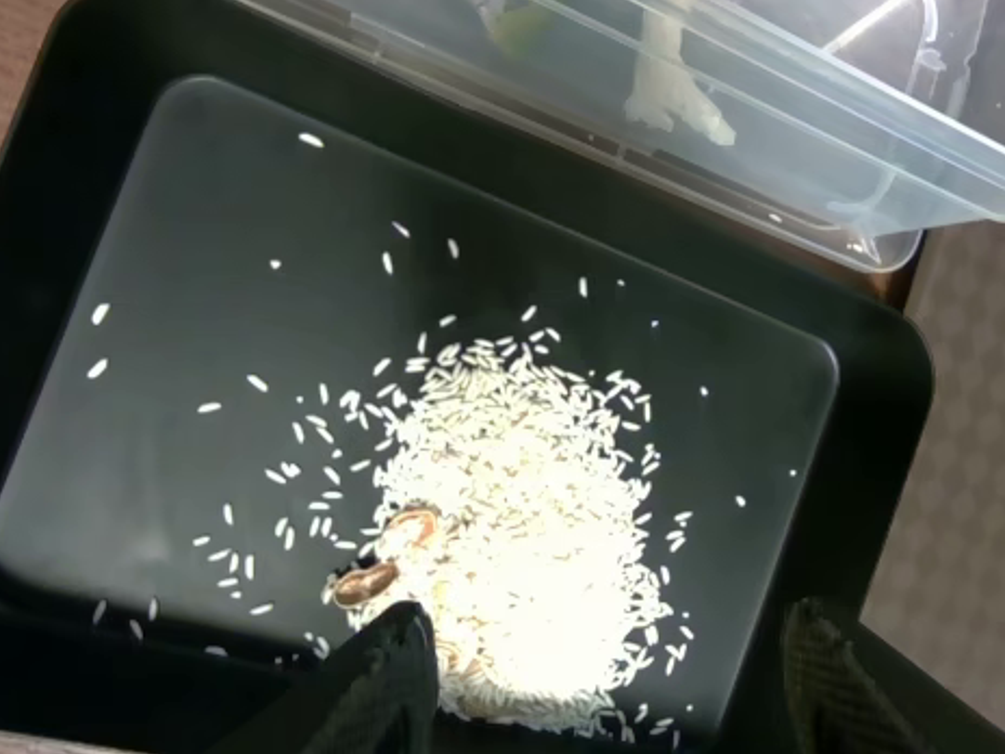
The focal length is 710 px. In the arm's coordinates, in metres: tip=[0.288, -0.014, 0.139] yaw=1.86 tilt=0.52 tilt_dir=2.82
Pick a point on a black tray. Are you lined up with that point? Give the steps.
Black tray: pixel (3, 670)
Spot straight below the gripper: (465, 473)
Error right in the picture ≈ -0.122 m
Error up in the picture ≈ -0.045 m
Picture right, in the arm's axes = (cos(yaw), sin(yaw)) = (cos(1.86), sin(1.86)) = (-0.285, 0.958)
Picture up, in the arm's axes = (-sin(yaw), cos(yaw)) = (-0.958, -0.285)
Move = error right × picture right + error up × picture up = -0.122 × (-0.285, 0.958) + (-0.045) × (-0.958, -0.285) = (0.078, -0.104) m
New position = tip + move = (0.288, -0.014) + (0.078, -0.104) = (0.366, -0.118) m
Length of the move = √(0.078² + (-0.104)²) = 0.130 m
Lined up (within 0.02 m)? 0.130 ≥ 0.02, so no
